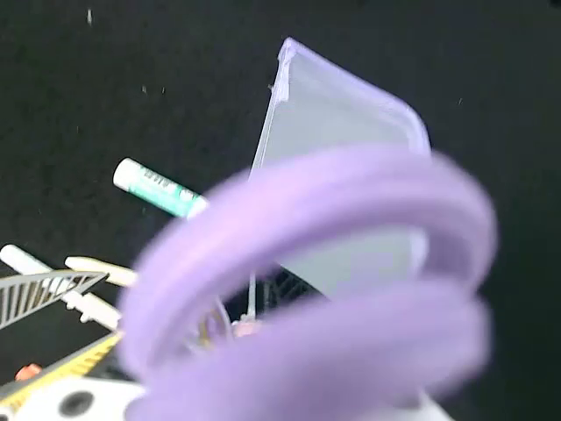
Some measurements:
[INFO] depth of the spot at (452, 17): 31 centimeters.
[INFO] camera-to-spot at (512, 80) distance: 31 centimeters.
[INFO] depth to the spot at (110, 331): 29 centimeters.
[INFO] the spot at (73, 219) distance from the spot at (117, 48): 14 centimeters.
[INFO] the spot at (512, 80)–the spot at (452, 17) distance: 7 centimeters.
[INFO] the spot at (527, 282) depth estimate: 29 centimeters.
